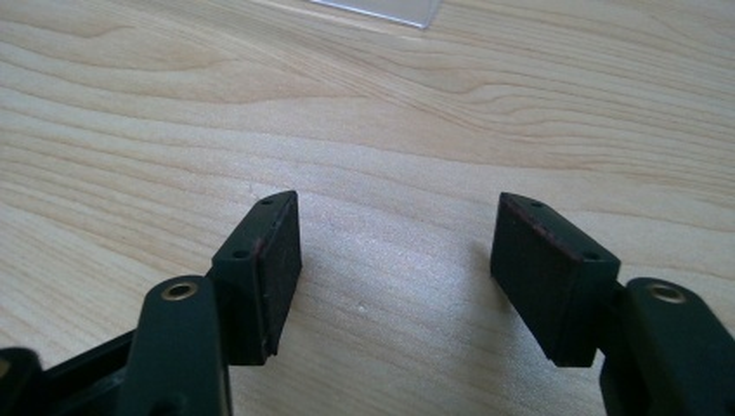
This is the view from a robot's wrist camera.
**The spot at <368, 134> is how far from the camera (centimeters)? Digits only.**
13.0

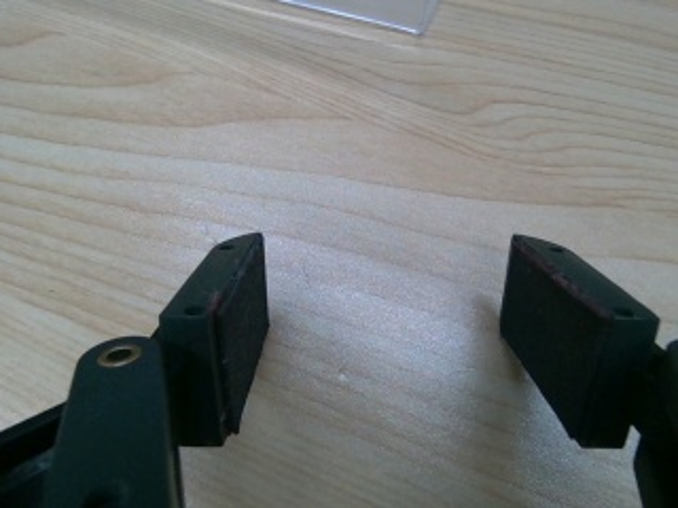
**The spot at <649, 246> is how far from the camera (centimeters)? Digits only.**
11.7

